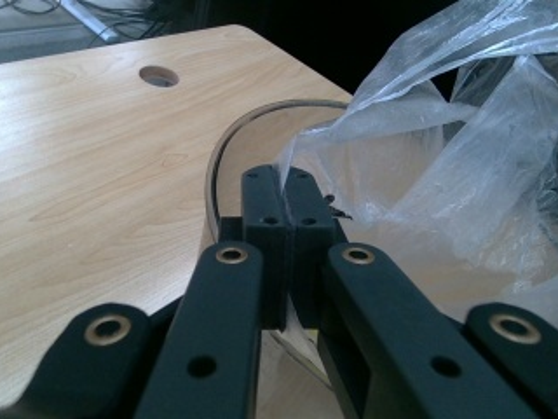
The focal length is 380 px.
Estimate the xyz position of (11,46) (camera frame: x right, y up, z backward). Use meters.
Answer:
(-1.046, 0.638, -1.393)

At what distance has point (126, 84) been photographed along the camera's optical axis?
42.8 cm

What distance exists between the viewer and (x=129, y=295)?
0.853 feet

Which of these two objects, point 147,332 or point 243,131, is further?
point 243,131

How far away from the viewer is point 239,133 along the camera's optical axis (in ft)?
0.532

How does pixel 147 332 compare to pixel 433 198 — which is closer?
pixel 147 332

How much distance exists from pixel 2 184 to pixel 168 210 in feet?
0.433

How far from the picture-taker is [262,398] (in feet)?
0.794

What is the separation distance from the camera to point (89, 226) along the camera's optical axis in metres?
0.287

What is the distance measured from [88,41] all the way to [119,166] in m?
1.574

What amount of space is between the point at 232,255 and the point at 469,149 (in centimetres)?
14.1

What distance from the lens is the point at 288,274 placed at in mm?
89

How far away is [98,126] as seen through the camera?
0.365 m

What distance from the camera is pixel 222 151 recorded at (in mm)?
151

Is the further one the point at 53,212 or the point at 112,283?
the point at 53,212

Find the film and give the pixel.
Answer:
(372, 164)

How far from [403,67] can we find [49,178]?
285 mm

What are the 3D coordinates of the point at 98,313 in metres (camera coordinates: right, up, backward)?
(-0.030, -0.017, -0.061)
